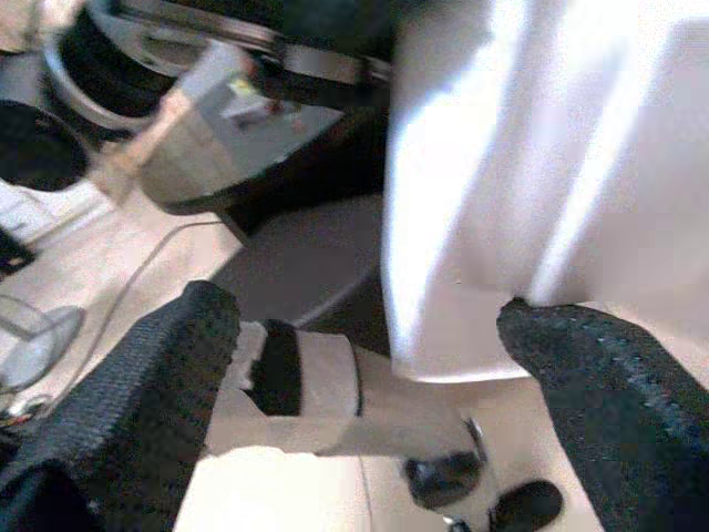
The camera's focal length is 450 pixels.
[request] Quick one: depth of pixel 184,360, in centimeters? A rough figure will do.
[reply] I'd estimate 7 cm.
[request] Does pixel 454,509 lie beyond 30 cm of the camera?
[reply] yes
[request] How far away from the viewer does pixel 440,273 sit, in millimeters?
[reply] Close to 102 mm.
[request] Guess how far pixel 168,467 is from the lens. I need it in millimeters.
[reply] Somewhere near 65 mm.
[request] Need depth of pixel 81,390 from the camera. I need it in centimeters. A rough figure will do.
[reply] Roughly 6 cm from the viewpoint.
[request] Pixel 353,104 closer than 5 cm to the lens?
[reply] no
